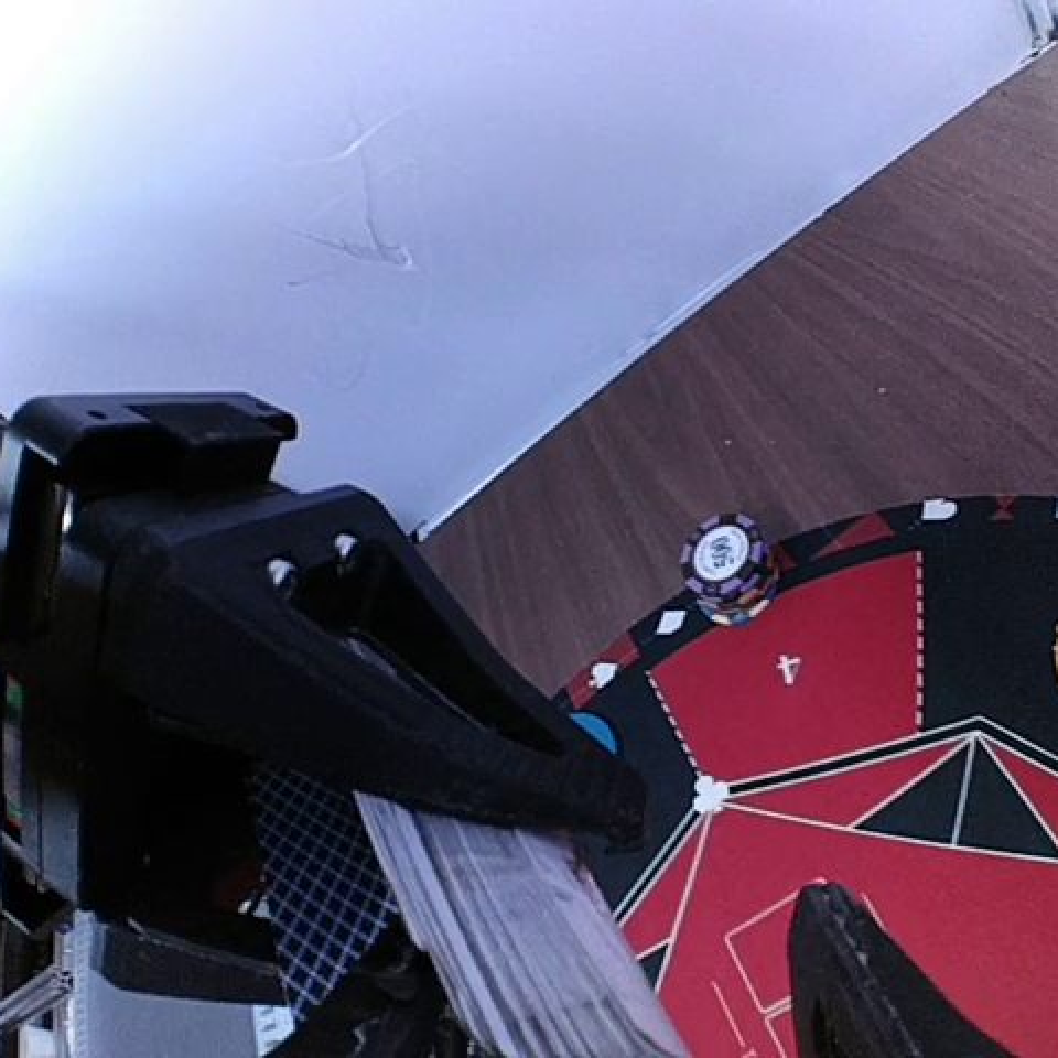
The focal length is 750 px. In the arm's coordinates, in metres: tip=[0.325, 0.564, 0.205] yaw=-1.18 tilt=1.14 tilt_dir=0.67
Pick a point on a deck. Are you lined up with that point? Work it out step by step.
Deck: pixel (501, 935)
Going straight down, the gripper lands at: (630, 924)
Error right in the picture ≈ -0.004 m
Error up in the picture ≈ -0.004 m
Picture right, in the arm's axes = (cos(yaw), sin(yaw)) = (cos(-1.18), sin(-1.18)) = (0.381, -0.925)
Picture up, in the arm's axes = (-sin(yaw), cos(yaw)) = (0.925, 0.381)
Move = error right × picture right + error up × picture up = -0.004 × (0.381, -0.925) + (-0.004) × (0.925, 0.381) = (-0.005, 0.002) m
Goal = tip + move = (0.325, 0.564) + (-0.005, 0.002) = (0.320, 0.566) m
Distance to move = √((-0.005)² + 0.002²) = 0.005 m
Lined up (within 0.02 m)? 0.005 < 0.02, so yes
